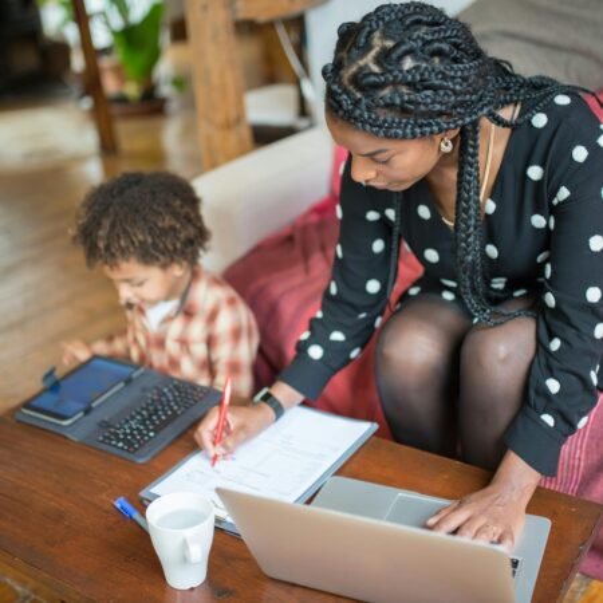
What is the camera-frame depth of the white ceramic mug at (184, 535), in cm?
88.1
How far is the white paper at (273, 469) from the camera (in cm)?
108.9
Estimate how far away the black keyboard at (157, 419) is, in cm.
120.9
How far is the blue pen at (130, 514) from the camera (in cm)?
101.1
